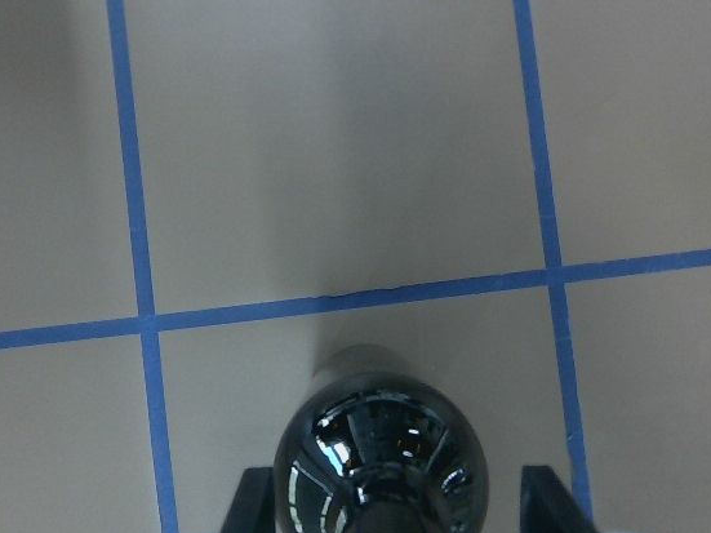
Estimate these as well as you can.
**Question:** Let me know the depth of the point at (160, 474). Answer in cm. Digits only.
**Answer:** 34.3

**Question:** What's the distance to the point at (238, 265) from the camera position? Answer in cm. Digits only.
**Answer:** 34.9

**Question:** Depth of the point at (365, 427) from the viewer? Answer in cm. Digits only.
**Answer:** 18.6

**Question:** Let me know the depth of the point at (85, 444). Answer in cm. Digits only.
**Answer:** 34.3

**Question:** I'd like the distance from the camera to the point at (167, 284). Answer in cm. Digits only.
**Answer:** 34.8

